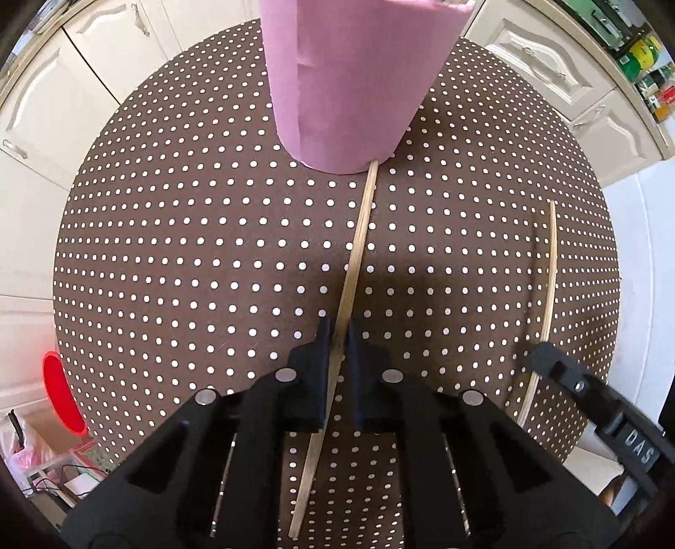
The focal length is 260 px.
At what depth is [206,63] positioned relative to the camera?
0.13 meters

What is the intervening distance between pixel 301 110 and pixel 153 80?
0.523ft

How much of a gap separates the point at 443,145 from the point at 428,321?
0.330ft

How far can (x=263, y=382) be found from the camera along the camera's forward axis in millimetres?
73

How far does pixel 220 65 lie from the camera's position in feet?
0.43

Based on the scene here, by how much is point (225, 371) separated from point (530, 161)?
232 mm

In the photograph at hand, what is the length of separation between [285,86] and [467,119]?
126 mm

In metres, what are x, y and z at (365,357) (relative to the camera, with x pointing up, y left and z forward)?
(-0.035, -0.009, 0.089)

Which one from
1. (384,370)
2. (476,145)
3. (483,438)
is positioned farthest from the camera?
(476,145)

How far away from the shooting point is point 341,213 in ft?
0.40

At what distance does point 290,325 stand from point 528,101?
26.8 cm

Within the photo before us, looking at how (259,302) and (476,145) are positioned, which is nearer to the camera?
(259,302)

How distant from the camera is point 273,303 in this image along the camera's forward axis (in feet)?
0.37

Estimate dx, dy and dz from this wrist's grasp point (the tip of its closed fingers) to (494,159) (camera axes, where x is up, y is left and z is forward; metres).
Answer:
(0.101, -0.102, 0.008)

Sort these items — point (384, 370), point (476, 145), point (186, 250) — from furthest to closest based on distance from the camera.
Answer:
1. point (476, 145)
2. point (186, 250)
3. point (384, 370)

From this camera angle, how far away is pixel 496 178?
13.5 cm

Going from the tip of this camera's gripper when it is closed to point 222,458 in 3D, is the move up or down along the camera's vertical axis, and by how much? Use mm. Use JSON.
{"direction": "down", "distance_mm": 21}

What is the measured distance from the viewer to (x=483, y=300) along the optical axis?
0.12m

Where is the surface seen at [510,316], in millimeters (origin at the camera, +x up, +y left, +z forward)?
(-31, -97, 122)

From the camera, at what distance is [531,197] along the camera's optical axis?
5.39 inches

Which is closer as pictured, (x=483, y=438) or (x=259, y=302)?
(x=483, y=438)

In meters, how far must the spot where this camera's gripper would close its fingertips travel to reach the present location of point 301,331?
0.03

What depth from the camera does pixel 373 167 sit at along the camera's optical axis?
0.408ft

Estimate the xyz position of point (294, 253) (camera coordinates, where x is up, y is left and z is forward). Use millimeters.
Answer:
(4, 20, 116)

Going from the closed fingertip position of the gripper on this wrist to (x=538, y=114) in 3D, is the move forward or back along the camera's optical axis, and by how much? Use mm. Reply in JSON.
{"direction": "forward", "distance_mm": 26}

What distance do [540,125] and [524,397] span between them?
8.55 inches

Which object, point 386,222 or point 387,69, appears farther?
point 386,222
